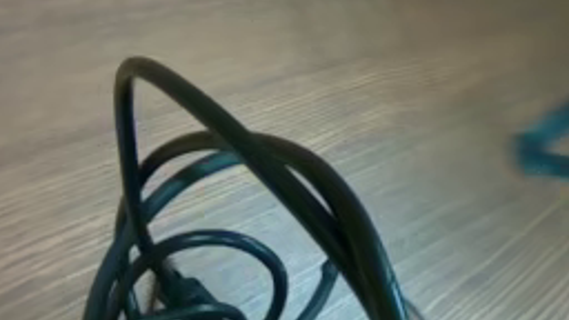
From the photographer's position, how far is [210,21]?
0.441 m

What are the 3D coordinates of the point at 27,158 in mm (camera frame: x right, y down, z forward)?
(-112, -1, 348)

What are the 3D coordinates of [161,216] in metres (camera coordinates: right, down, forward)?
(-0.058, 0.028, 0.373)

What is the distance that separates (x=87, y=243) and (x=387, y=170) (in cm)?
20.5

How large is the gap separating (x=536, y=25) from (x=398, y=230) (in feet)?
1.083

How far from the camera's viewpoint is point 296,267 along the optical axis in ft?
1.330

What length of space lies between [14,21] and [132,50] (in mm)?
58

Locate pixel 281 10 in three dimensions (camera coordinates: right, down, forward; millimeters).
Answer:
(0, -99, 480)

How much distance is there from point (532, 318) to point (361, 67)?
218mm

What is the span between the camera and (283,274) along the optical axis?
384 mm

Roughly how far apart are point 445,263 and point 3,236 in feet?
0.882

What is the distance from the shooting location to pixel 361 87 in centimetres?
49.4

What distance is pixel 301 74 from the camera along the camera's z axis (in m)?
0.467

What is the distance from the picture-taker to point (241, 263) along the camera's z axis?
38.7 centimetres

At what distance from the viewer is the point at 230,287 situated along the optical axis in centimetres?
37.8

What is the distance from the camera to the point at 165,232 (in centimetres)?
37.1

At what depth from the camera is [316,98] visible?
0.466 metres
